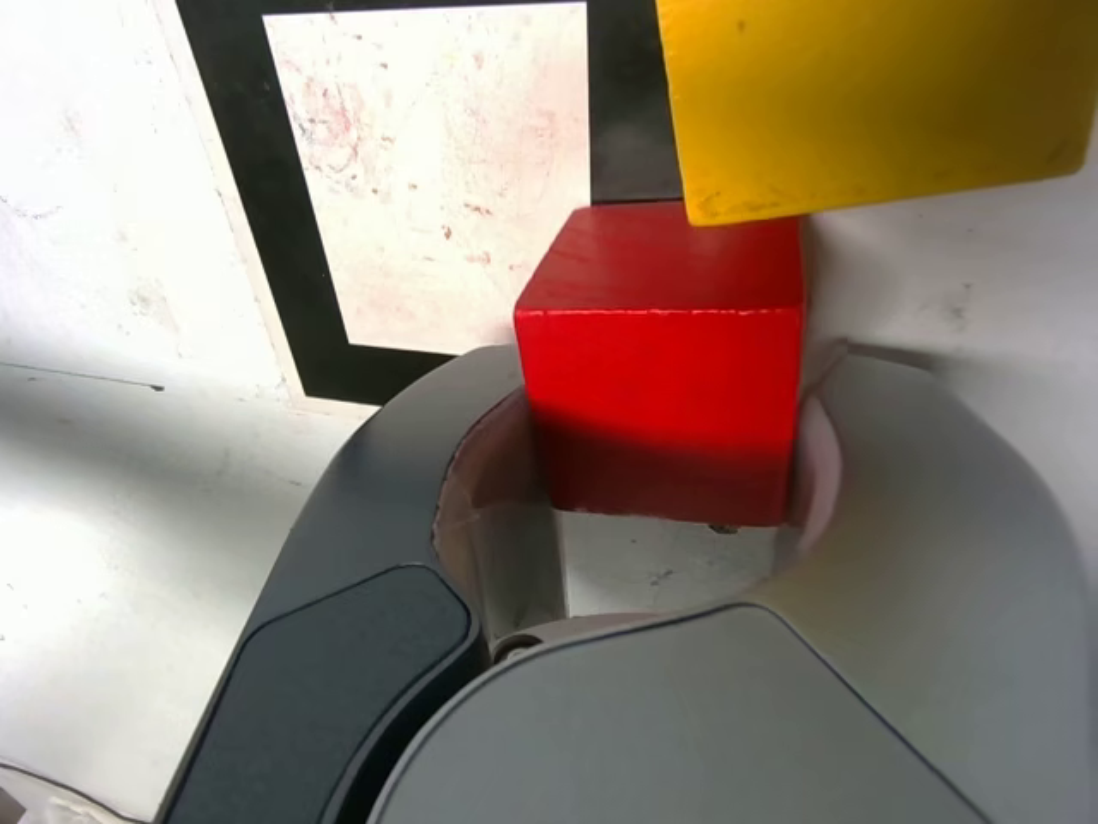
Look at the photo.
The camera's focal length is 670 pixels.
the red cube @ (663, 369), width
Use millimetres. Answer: 39 mm
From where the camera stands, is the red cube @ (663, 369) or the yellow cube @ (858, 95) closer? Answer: The yellow cube
